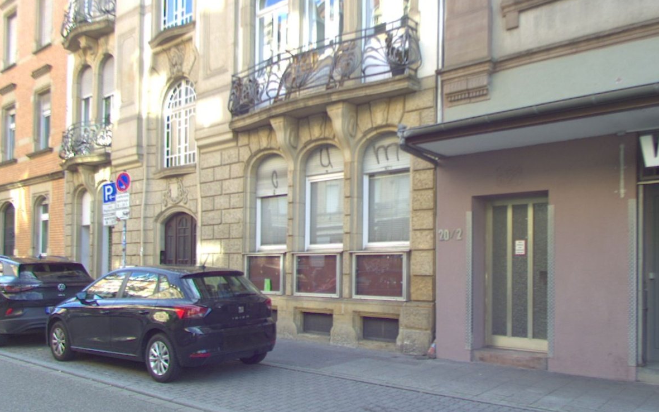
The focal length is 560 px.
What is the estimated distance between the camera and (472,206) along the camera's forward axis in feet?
26.7

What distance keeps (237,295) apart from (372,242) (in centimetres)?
325

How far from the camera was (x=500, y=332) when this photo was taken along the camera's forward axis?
8088 mm

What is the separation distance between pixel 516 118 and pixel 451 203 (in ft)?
6.22

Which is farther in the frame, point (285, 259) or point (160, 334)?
point (285, 259)

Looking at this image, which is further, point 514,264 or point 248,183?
point 248,183

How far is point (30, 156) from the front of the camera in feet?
60.9

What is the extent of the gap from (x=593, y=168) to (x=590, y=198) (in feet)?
1.17

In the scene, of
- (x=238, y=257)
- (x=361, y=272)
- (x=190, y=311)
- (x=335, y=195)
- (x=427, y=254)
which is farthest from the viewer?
(x=238, y=257)

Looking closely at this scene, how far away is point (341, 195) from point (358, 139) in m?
1.13

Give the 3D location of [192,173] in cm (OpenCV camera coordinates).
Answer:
(-318, -71, 1310)

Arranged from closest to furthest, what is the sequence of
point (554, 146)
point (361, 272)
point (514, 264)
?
point (554, 146)
point (514, 264)
point (361, 272)

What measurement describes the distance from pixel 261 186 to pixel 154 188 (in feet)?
12.6

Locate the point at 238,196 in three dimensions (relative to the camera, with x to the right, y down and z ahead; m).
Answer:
(-1.89, -0.17, 11.73)

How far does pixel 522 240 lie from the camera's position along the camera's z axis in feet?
26.4

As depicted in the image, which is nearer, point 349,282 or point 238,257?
point 349,282

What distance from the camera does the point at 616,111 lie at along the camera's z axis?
6.17 meters

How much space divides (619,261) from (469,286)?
2043 millimetres

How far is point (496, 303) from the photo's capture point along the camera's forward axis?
322 inches

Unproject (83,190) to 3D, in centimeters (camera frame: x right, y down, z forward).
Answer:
(-726, -44, 1665)

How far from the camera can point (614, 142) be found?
696cm

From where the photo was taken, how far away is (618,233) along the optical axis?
22.3 ft

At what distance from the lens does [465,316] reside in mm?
8020
